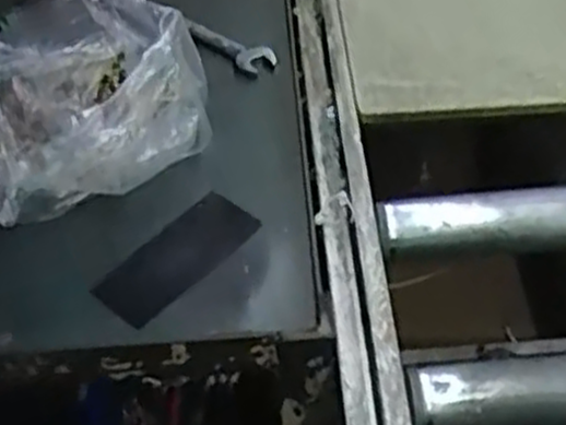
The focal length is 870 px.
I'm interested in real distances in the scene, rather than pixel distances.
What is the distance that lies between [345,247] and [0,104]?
28.3 centimetres

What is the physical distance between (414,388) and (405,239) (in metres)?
0.13

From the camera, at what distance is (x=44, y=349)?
1.838 ft

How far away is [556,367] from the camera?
570 mm

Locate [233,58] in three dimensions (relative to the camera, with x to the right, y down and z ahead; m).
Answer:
(-0.042, -0.131, 0.734)

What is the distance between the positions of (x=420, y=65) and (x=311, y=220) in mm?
184

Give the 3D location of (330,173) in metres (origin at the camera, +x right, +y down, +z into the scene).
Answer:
(0.037, -0.031, 0.681)

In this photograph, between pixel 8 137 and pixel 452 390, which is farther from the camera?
pixel 8 137

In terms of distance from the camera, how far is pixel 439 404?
56.0 centimetres

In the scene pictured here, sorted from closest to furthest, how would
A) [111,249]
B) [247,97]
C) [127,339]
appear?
1. [127,339]
2. [111,249]
3. [247,97]

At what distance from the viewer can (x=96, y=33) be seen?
0.67 meters

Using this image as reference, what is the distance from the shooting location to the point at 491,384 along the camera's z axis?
1.846 feet

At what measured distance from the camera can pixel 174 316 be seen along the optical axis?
57.5cm

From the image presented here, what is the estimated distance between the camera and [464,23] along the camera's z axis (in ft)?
2.44

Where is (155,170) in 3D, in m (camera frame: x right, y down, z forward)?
(-0.090, -0.029, 0.613)

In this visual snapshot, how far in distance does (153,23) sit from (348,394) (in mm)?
304

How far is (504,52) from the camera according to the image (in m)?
0.73

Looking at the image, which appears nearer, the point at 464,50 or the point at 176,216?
the point at 176,216

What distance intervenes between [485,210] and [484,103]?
106mm

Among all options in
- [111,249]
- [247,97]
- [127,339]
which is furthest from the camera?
[247,97]

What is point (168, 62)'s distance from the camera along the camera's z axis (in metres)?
0.60

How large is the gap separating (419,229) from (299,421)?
16.5 cm

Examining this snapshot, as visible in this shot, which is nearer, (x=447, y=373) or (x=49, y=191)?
(x=447, y=373)
